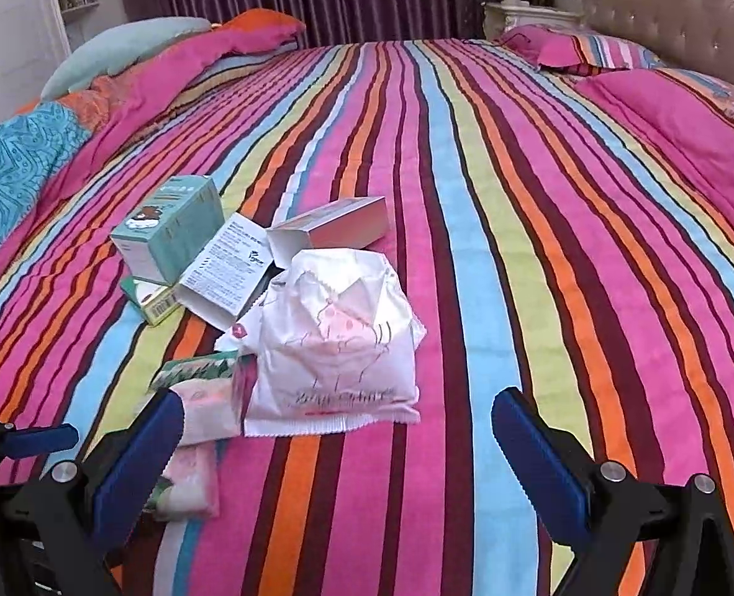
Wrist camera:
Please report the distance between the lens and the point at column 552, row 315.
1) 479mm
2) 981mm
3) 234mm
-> 3
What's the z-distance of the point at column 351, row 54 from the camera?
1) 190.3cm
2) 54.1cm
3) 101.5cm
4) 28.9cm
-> 3
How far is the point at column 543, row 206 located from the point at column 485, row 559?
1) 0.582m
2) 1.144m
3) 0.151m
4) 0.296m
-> 4
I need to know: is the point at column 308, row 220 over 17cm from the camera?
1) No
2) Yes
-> 2
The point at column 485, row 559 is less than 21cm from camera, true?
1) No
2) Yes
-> 2
